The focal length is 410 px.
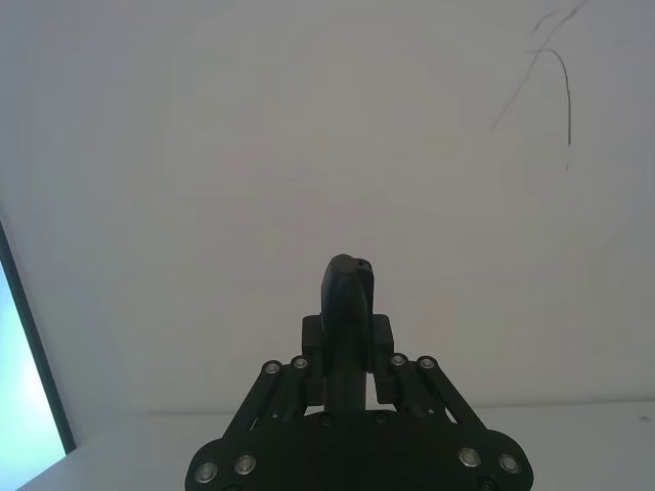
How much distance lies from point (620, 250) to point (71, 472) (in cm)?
80.1

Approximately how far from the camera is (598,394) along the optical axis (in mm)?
459

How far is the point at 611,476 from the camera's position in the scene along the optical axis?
14.04 inches

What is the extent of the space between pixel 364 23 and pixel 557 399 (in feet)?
1.618

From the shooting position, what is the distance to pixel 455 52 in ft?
1.422

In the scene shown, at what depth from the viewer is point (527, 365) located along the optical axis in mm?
479

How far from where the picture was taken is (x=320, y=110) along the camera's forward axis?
0.494m

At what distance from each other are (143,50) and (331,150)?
1.012ft

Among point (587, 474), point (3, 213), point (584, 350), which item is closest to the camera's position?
point (587, 474)

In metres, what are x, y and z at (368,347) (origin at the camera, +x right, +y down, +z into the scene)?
(0.016, 0.039, 0.153)

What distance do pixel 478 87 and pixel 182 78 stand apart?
382 millimetres

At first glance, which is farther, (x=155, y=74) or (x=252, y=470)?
(x=155, y=74)

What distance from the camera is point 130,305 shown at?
66.9 centimetres

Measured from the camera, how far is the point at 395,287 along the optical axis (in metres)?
0.510

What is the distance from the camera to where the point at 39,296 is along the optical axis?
0.744 meters

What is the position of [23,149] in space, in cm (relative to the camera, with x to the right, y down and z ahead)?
(-51.6, -16.1, 67.6)

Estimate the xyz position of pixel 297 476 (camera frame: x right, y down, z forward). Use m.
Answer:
(-0.007, 0.055, 0.095)

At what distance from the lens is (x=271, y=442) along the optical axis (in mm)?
104

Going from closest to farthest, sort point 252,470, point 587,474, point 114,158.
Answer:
1. point 252,470
2. point 587,474
3. point 114,158

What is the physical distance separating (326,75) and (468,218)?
9.37 inches

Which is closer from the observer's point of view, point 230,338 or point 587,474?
point 587,474

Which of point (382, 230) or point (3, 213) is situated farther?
point (3, 213)

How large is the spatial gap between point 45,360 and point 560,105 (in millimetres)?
959
